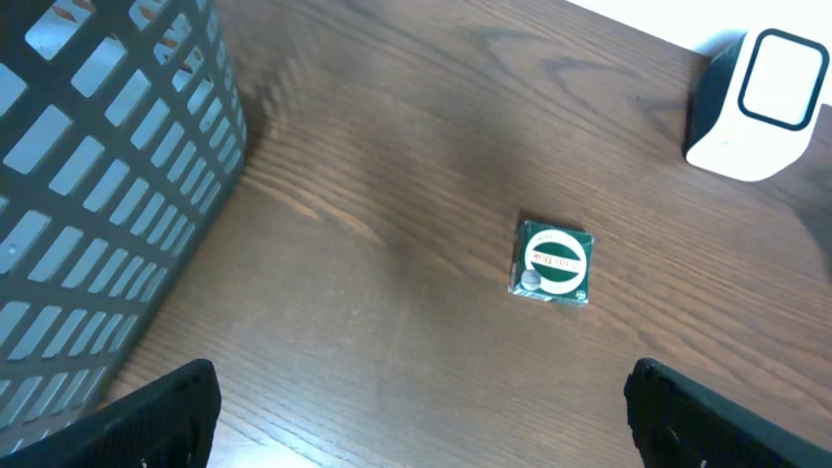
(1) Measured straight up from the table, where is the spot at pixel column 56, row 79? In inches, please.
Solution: About 9.0 in
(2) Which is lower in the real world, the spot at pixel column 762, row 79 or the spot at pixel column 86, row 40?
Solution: The spot at pixel column 762, row 79
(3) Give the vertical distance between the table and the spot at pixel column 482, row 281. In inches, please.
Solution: About 0.0 in
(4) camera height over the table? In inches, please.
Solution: About 14.5 in
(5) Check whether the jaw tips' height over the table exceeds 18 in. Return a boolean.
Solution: False
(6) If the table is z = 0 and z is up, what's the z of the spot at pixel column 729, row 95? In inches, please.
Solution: About 2.7 in
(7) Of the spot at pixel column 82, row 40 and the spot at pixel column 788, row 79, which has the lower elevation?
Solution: The spot at pixel column 788, row 79
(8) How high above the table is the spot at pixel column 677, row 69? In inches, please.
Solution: About 0.0 in
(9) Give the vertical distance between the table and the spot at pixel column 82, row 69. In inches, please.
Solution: About 8.7 in
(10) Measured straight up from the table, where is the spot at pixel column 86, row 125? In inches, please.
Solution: About 8.0 in
